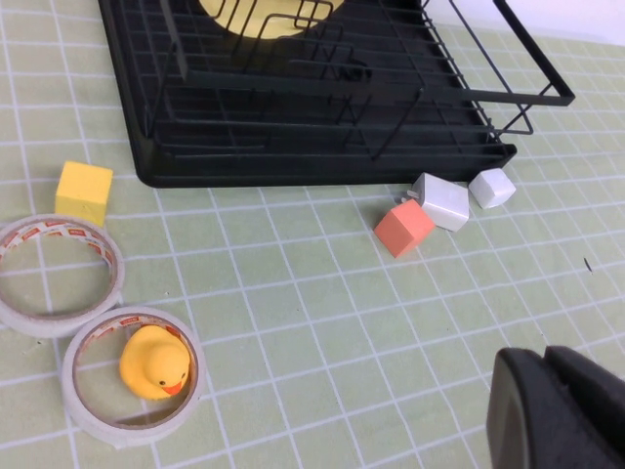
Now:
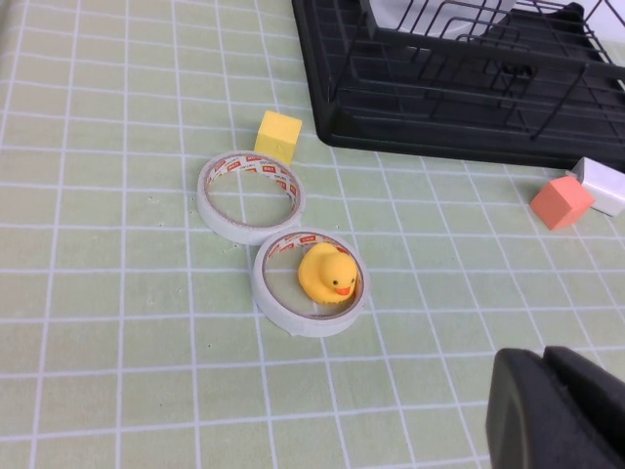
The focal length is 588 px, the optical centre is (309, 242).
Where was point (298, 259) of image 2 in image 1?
[120, 345]
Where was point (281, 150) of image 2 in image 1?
[89, 211]
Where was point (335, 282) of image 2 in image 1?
[162, 383]
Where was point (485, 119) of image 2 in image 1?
[325, 139]
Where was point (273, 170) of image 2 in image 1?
[83, 233]
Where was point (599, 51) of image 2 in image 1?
[438, 43]
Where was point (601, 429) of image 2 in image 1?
on the gripper
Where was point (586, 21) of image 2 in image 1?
[424, 7]
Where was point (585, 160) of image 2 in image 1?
[425, 177]
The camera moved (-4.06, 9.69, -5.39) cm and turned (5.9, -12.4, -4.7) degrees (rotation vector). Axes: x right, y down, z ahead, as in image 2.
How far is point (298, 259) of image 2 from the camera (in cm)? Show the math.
Same point in image 1: (120, 345)
Lens distortion: small
Corrected for the turn = (120, 345) rotated by (-5.9, 12.4, 4.7) degrees = (241, 392)
Shift in y = 392 - 259 = 133 px
Pixels from centre = 392 - 242 = 150 px
Depth = (focal length * move down - pixels from centre * move ahead) / shift = (588 * 9.69 - 150 * (-5.39)) / 133 = (5697.72 - (-808.5)) / 133 = 6506.22 / 133 = 48.9 cm
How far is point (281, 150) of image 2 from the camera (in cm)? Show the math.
Same point in image 1: (89, 211)
Lens distortion: small
Corrected for the turn = (89, 211) rotated by (-5.9, 12.4, 4.7) degrees = (226, 260)
Shift in y = 260 - 150 = 110 px
Pixels from centre = 260 - 242 = 18 px
Depth = (focal length * move down - pixels from centre * move ahead) / shift = (588 * 9.69 - 18 * (-5.39)) / 110 = (5697.72 - (-97.02)) / 110 = 5794.74 / 110 = 52.7 cm
